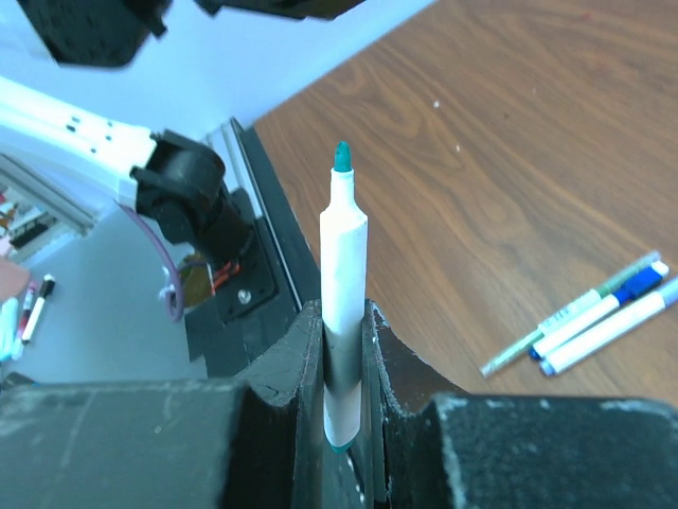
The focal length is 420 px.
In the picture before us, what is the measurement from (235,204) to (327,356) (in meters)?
0.462

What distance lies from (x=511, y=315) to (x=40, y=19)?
367 millimetres

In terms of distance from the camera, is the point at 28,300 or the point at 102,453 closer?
the point at 102,453

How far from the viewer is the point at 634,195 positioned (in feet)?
1.102

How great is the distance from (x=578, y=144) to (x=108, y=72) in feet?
2.007

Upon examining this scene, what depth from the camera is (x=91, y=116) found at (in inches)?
14.64

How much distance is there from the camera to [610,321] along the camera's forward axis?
0.287 metres

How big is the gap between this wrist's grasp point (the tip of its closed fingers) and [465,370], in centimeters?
20.2

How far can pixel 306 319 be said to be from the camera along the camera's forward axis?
12.2 centimetres

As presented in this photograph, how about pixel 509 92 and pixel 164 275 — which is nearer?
pixel 509 92

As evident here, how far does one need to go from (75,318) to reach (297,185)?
0.357 meters

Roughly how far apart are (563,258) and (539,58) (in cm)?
27.1

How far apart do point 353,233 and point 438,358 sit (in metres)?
0.254

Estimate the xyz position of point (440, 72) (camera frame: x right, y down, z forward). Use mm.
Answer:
(120, -243, 534)

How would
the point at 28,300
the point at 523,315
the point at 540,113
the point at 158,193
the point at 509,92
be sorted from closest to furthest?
1. the point at 523,315
2. the point at 158,193
3. the point at 540,113
4. the point at 509,92
5. the point at 28,300

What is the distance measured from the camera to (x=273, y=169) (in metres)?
0.575

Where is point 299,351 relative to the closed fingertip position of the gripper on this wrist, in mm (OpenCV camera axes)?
(-10, 3, -52)

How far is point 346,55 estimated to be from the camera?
26.47 inches

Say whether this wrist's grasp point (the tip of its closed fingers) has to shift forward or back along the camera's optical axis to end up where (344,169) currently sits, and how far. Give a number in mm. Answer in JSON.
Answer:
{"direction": "back", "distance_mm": 50}

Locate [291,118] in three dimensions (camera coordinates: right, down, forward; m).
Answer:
(-0.084, -0.215, 0.628)

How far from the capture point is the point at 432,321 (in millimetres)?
351

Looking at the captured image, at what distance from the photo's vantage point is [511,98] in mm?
456

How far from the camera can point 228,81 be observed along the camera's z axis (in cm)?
64.9

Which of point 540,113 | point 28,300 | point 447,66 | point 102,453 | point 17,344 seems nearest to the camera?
point 102,453

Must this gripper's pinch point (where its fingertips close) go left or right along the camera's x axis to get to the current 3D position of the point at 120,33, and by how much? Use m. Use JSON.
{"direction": "left", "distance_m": 0.131}

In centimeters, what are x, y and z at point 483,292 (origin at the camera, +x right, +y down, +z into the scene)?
(11.3, 2.6, 34.6)

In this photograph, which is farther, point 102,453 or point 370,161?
point 370,161
